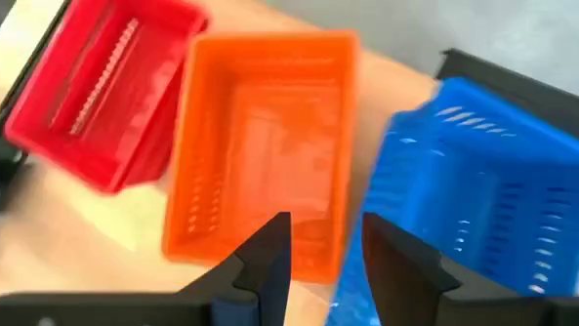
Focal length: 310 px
Input: Suppose the right side of the image were blacked out. Would the part of the blue basket near (491, 184) be hidden?
Output: yes
Input: Want the red basket near (93, 117) closer to the image centre? Push it from which side, left or right?
Output: left
Input: If the photo were rotated 180 degrees, which side would the blue basket near (491, 184) end up on, left or right?
Output: left
